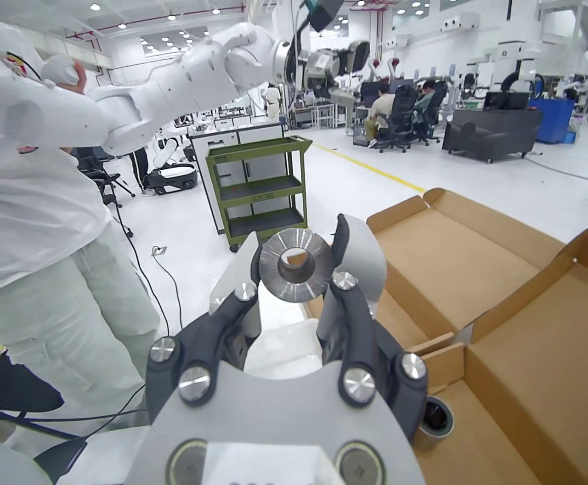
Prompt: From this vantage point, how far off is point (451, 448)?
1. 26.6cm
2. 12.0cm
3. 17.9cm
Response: 1.

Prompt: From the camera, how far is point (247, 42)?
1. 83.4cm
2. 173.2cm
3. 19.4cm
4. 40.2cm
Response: 4.

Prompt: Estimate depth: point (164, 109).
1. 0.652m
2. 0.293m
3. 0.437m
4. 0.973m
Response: 3.

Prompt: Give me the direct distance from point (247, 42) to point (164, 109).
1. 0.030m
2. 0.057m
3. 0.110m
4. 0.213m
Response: 4.

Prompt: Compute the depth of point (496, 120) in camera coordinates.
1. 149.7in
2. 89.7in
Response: 2.

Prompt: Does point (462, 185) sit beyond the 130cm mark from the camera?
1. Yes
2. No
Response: 1.

